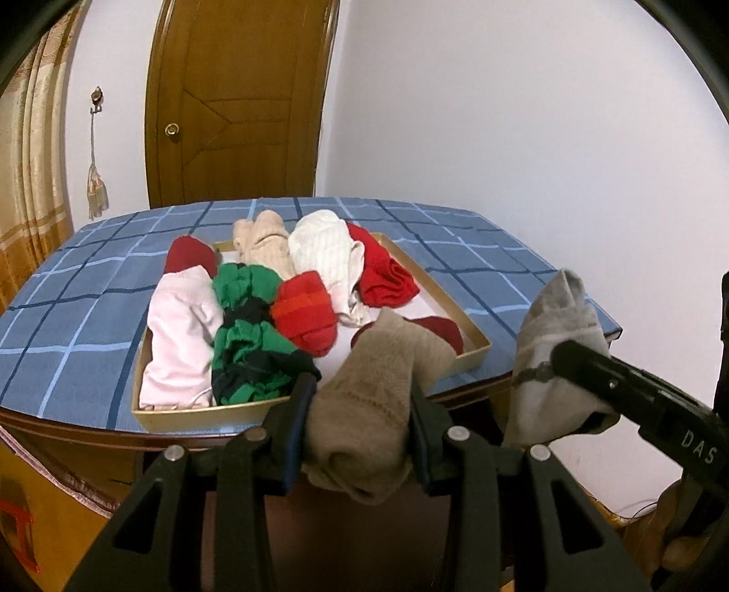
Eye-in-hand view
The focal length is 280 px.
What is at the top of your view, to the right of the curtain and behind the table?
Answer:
A brown wooden door
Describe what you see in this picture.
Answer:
A gripper holds a beige rolled-up cloth item above a shallow box of colourful rolled-up socks or cloths on a table with a blue checked cover, with a wooden door and a curtain behind.
Between the spot at pixel [257, 416] and the spot at pixel [385, 370], which is further from where the shot was taken?
Answer:
the spot at pixel [257, 416]
Compute the depth of the shallow gold-edged drawer tray seen at [474, 360] in camera coordinates. In centimetres, please.
Answer:
24.6 centimetres
At what distance from the camera does the spot at pixel [154, 445] appear in centimetres?
Answer:
16.6 centimetres
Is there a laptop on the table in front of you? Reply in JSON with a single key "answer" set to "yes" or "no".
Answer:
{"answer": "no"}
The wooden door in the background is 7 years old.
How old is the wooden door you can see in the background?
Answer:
The wooden door is 7 years old.
